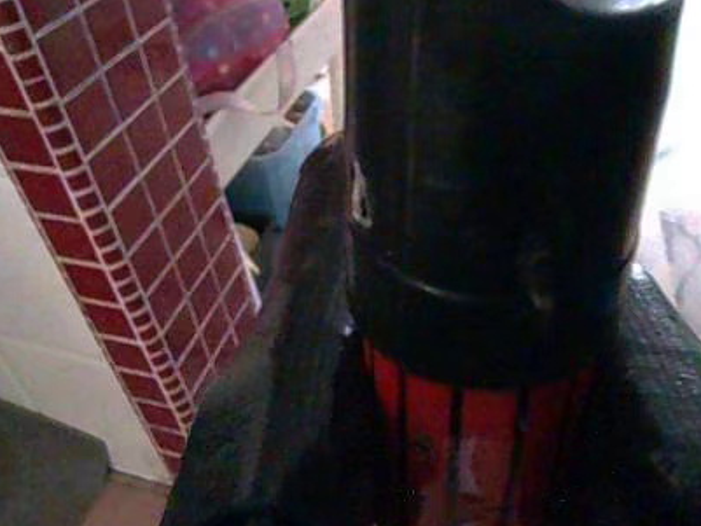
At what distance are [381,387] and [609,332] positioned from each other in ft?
0.07

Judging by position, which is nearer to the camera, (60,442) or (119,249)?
(119,249)

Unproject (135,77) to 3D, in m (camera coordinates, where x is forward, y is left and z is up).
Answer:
(0.573, 0.174, 0.150)

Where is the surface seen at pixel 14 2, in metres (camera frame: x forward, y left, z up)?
(0.457, 0.215, 0.168)

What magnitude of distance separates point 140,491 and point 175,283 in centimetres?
35.6

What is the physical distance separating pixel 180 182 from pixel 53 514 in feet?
1.54

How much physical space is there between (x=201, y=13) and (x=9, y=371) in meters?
0.46

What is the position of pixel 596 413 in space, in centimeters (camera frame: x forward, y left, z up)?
(6.4, -2.2, -1.4)

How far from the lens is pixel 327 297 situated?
6.7 centimetres

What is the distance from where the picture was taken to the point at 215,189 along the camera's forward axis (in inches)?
28.09

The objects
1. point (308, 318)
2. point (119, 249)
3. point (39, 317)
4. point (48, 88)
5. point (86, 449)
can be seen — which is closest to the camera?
point (308, 318)

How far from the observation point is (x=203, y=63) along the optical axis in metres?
0.79

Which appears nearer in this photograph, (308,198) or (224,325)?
(308,198)

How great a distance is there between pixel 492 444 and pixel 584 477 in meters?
0.01

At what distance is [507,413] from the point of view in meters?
0.06

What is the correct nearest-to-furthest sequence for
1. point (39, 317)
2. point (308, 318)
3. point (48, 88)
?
point (308, 318)
point (48, 88)
point (39, 317)

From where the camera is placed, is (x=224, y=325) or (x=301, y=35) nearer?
(x=224, y=325)

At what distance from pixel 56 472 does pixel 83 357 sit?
227 millimetres

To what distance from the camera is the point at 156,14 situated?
0.58 metres

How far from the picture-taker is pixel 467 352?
57mm

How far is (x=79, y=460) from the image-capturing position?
88.4 centimetres

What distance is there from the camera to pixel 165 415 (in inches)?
28.95

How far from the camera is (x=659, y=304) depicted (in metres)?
0.07
